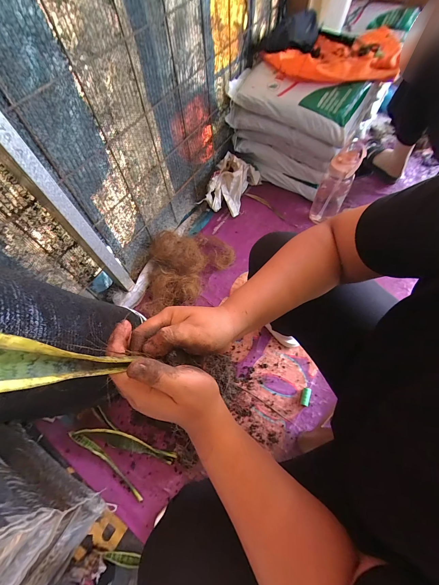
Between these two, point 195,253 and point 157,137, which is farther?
point 195,253

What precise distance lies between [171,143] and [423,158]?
1170 mm

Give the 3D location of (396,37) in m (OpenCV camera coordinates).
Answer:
(0.673, -0.970, 0.957)

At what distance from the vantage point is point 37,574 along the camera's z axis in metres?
0.509

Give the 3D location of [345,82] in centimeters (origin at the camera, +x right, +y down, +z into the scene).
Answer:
(43.3, -72.3, 86.5)

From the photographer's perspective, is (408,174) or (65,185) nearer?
(65,185)

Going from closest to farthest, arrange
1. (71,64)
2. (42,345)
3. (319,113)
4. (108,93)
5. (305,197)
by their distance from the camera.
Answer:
(42,345), (71,64), (108,93), (319,113), (305,197)

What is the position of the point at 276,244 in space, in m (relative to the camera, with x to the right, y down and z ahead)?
(0.113, -0.094, 0.498)

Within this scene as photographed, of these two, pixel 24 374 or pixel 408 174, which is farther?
pixel 408 174

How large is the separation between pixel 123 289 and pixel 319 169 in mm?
885

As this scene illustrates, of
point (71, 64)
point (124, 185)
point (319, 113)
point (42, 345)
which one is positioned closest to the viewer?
point (42, 345)

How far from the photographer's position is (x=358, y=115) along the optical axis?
2.939ft

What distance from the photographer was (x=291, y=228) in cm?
108.7

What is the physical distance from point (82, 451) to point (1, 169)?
733mm

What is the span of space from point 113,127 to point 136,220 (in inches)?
11.28

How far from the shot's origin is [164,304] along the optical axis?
87.2 centimetres

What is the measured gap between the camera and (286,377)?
80.2 cm

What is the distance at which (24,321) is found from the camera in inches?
14.91

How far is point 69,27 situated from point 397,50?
1128 millimetres

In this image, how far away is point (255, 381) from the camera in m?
0.797

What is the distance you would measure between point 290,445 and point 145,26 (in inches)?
44.29

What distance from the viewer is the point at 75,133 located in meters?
0.568

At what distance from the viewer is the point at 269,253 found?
0.500 metres
